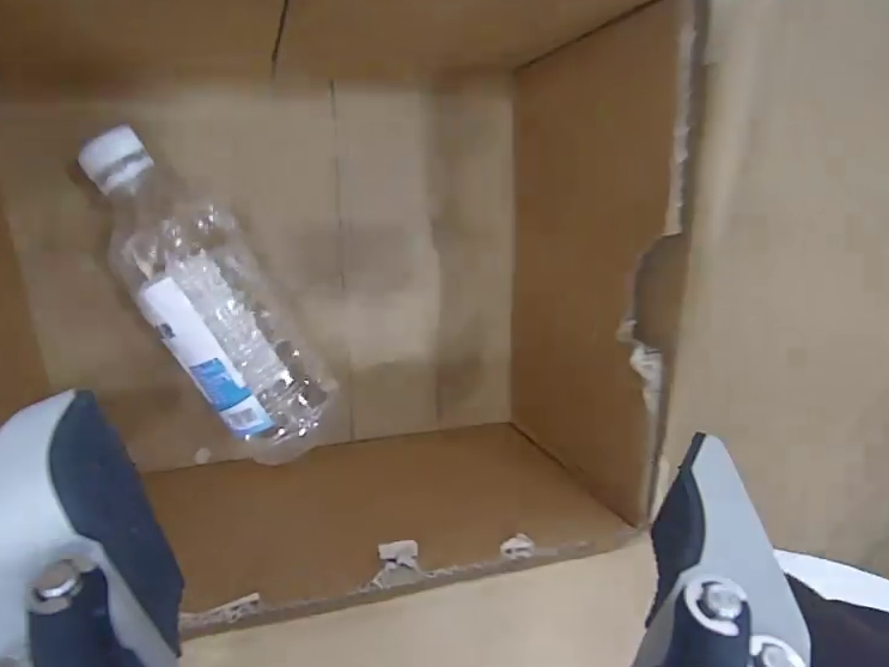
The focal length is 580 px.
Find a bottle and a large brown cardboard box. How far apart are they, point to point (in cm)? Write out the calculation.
Bottle: at (181, 259), depth: about 28.9 cm
Large brown cardboard box: at (570, 206), depth: about 30.2 cm
Difference in the image plane: about 20.4 cm
Depth difference = 30.2 - 28.9 = 1.3 cm
Total distance = sqrt(difference in the image plane^2 + depth difference^2) = sqrt(20.4^2 + 1.3^2) = 20.4 cm
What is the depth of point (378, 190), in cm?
34.2
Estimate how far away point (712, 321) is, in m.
0.239
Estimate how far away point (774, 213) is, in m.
0.217
